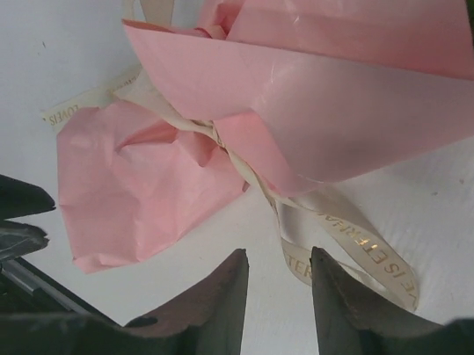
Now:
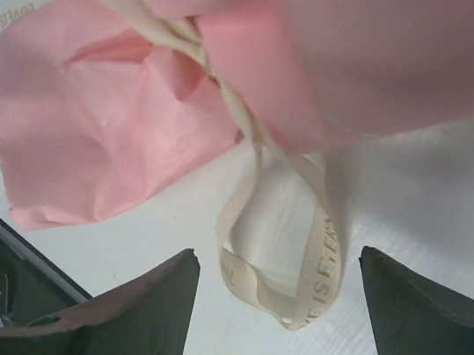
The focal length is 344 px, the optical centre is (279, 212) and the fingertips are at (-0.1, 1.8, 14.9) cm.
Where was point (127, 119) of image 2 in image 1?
[161, 183]
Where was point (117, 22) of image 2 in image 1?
[152, 116]
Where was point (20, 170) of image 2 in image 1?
[81, 227]
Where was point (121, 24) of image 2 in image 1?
[155, 117]
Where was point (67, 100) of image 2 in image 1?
[116, 173]
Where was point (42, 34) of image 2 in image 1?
[98, 129]
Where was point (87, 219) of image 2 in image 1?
[131, 260]
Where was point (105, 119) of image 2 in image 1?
[145, 184]
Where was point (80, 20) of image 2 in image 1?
[126, 118]
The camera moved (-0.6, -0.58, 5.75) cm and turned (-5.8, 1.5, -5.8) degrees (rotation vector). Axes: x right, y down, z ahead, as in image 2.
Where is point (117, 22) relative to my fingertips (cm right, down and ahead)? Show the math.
Match in image 1: (152, 116)
Lens distortion: small
With the camera's turn undone = (152, 116) rotated by (5.8, -1.5, 5.8) degrees = (149, 62)
Parallax in y = 62 - 22 = 40 px
Pixels from centre = 62 - 212 = -150 px
Depth = (focal length * move down - pixels from centre * move ahead) / parallax = (344 * (-0.58) - (-150) * 5.75) / 40 = (-199.52 - (-862.5)) / 40 = 662.98 / 40 = 16.6 cm
Right of the camera = (x - centre x) * depth / focal length = (117 - 279) * 16.6 / 344 = -7.8 cm
Down from the camera = (y - centre y) * depth / focal length = (22 - 212) * 16.6 / 344 = -9.2 cm
From the fingertips = (right, down, depth) - fingertips = (-7.8, -9.2, 16.6) - (-0.1, 1.8, 14.9) = (-7.7, -11.0, 1.7) cm
Would the fingertips close on that exact spot? no
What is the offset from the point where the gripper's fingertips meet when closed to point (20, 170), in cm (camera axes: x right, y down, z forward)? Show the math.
Match in image 1: (81, 227)
Lens distortion: small
With the camera's turn undone = (81, 227) rotated by (5.8, -1.5, 5.8) degrees = (69, 171)
Parallax in x = 69 - 20 = 49 px
Pixels from centre = 69 - 279 = -210 px
Depth = (focal length * move right - pixels from centre * move ahead) / parallax = (344 * (-0.6) - (-210) * 5.75) / 49 = (-206.4 - (-1207.5)) / 49 = 1001.1 / 49 = 20.4 cm
Right of the camera = (x - centre x) * depth / focal length = (20 - 279) * 20.4 / 344 = -15.4 cm
Down from the camera = (y - centre y) * depth / focal length = (170 - 212) * 20.4 / 344 = -2.5 cm
From the fingertips = (right, down, depth) - fingertips = (-15.4, -2.5, 20.4) - (-0.1, 1.8, 14.9) = (-15.3, -4.3, 5.5) cm
Would the fingertips close on that exact spot? no
